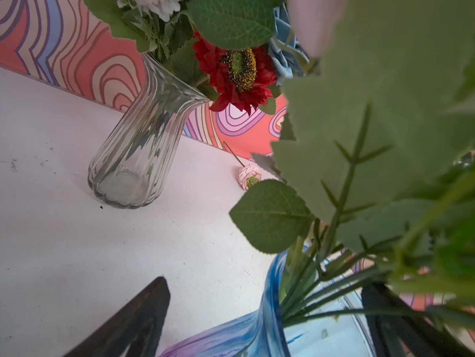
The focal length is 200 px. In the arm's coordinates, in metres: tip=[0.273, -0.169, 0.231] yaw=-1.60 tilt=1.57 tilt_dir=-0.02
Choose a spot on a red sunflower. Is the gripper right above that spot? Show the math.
Red sunflower: pixel (240, 71)
Where the gripper would land: (264, 288)
Gap right in the picture ≈ -0.073 m
Gap up in the picture ≈ 0.153 m
Picture right, in the arm's axes = (cos(yaw), sin(yaw)) = (cos(-1.60), sin(-1.60)) = (-0.029, -1.000)
Picture up, in the arm's axes = (-sin(yaw), cos(yaw)) = (1.000, -0.029)
Move = gap right × picture right + gap up × picture up = -0.073 × (-0.029, -1.000) + 0.153 × (1.000, -0.029) = (0.155, 0.069) m
Target = tip + move = (0.273, -0.169) + (0.155, 0.069) = (0.428, -0.100) m
Distance to move = √(0.155² + 0.069²) = 0.170 m
Lined up (within 0.02 m)? 0.170 ≥ 0.02, so no
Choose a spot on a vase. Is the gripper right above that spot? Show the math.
Vase: pixel (129, 165)
Where the gripper would land: (264, 288)
Gap right in the picture ≈ -0.130 m
Gap up in the picture ≈ 0.190 m
Picture right, in the arm's axes = (cos(yaw), sin(yaw)) = (cos(-1.60), sin(-1.60)) = (-0.029, -1.000)
Picture up, in the arm's axes = (-sin(yaw), cos(yaw)) = (1.000, -0.029)
Move = gap right × picture right + gap up × picture up = -0.130 × (-0.029, -1.000) + 0.190 × (1.000, -0.029) = (0.194, 0.124) m
Target = tip + move = (0.273, -0.169) + (0.194, 0.124) = (0.467, -0.045) m
Distance to move = √(0.194² + 0.124²) = 0.230 m
Lined up (within 0.02 m)? 0.230 ≥ 0.02, so no
